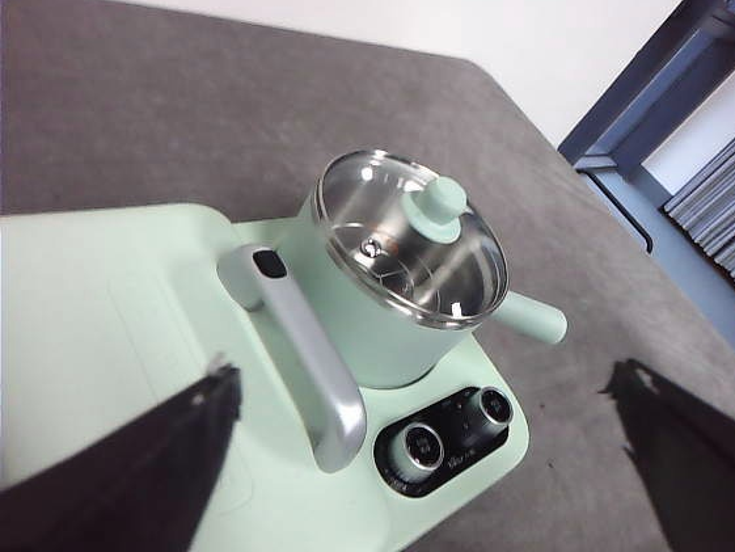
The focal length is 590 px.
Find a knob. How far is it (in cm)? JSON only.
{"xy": [417, 453], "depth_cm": 38.8}
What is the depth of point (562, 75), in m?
1.42
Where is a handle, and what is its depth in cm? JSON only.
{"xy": [254, 276], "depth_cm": 34.5}
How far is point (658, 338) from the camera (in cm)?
81.8
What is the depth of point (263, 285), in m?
0.34
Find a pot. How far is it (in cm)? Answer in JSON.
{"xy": [395, 220], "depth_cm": 41.9}
